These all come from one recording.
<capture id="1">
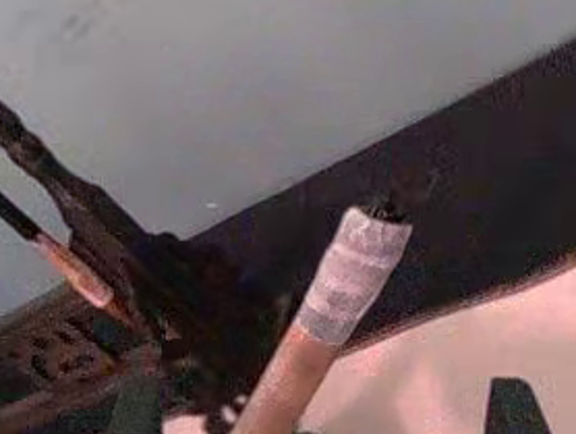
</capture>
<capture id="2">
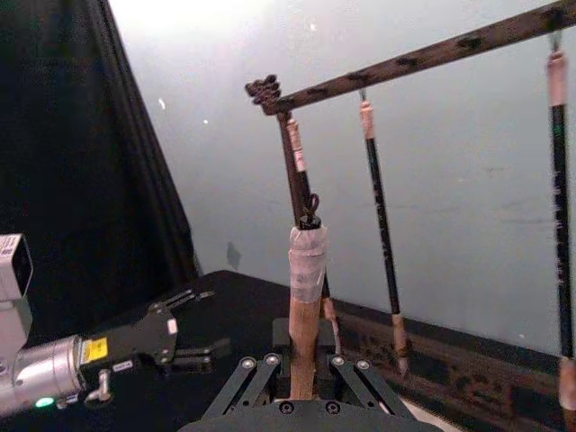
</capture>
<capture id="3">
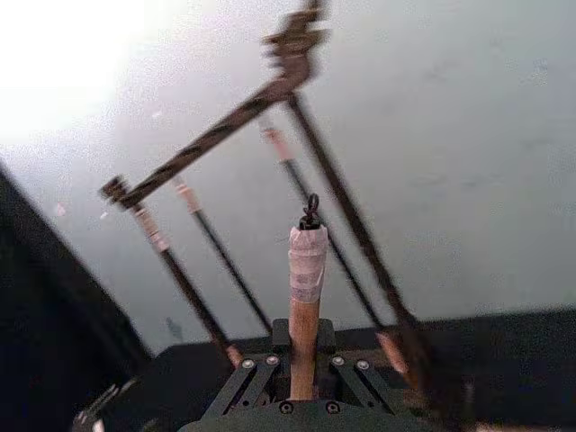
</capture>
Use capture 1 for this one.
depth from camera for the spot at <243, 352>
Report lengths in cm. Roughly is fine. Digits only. 34
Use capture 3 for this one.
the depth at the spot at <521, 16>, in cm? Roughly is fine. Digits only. 29
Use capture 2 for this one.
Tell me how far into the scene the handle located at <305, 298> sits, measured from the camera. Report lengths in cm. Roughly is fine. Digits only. 13
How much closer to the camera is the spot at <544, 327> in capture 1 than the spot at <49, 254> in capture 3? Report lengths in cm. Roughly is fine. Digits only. 62
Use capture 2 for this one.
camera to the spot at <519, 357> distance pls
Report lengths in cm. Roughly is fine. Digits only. 41
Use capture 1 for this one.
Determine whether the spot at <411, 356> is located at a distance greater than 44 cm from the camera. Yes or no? No
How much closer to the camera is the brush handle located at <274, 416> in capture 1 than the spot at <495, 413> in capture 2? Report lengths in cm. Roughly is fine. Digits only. 8
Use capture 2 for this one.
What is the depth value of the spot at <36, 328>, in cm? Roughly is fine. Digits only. 84
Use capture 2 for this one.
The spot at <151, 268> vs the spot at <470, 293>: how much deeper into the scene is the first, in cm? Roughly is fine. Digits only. 54
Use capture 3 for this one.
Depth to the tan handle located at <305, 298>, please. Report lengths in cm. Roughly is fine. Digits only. 13
